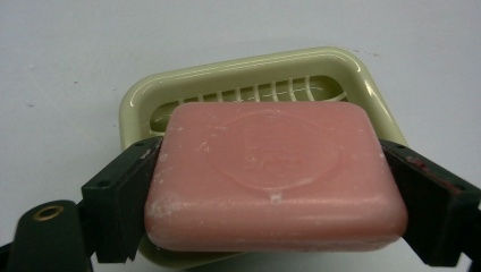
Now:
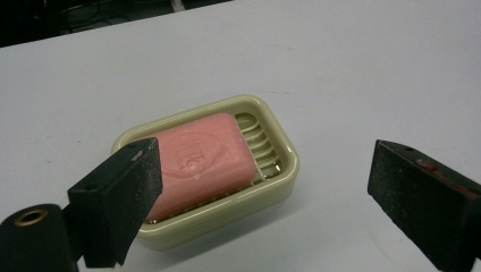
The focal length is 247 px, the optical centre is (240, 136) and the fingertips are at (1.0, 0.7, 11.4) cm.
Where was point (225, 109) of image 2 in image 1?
[299, 66]
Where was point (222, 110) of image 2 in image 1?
[296, 67]
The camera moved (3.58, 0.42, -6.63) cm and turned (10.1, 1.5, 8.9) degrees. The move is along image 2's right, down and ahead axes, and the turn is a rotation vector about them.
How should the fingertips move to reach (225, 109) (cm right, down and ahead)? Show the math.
In image 1: (299, 66)
Lens distortion: small
With the camera's turn undone = (299, 66) rotated by (-10.1, -1.5, -8.9) degrees = (282, 104)
Parallax in x = 282 - 225 = 57 px
Pixels from centre = 282 - 240 = 42 px
Depth = (focal length * move right - pixels from centre * move ahead) / parallax = (247 * 3.58 - 42 * (-6.63)) / 57 = (884.26 - (-278.46)) / 57 = 1162.72 / 57 = 20.4 cm
Right of the camera = (x - centre x) * depth / focal length = (225 - 240) * 20.4 / 247 = -1.2 cm
Down from the camera = (y - centre y) * depth / focal length = (109 - 136) * 20.4 / 247 = -2.2 cm
Offset = (right, down, depth) - fingertips = (-1.2, -2.2, 20.4) - (1.0, 0.7, 11.4) = (-2.2, -2.9, 9.0) cm
Between the fingers? no
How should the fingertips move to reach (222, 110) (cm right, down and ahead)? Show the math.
In image 1: (296, 67)
Lens distortion: small
With the camera's turn undone = (296, 67) rotated by (-10.1, -1.5, -8.9) degrees = (280, 105)
Parallax in x = 280 - 222 = 58 px
Pixels from centre = 280 - 240 = 40 px
Depth = (focal length * move right - pixels from centre * move ahead) / parallax = (247 * 3.58 - 40 * (-6.63)) / 58 = (884.26 - (-265.2)) / 58 = 1149.46 / 58 = 19.8 cm
Right of the camera = (x - centre x) * depth / focal length = (222 - 240) * 19.8 / 247 = -1.4 cm
Down from the camera = (y - centre y) * depth / focal length = (110 - 136) * 19.8 / 247 = -2.1 cm
Offset = (right, down, depth) - fingertips = (-1.4, -2.1, 19.8) - (1.0, 0.7, 11.4) = (-2.4, -2.8, 8.4) cm
Between the fingers? no
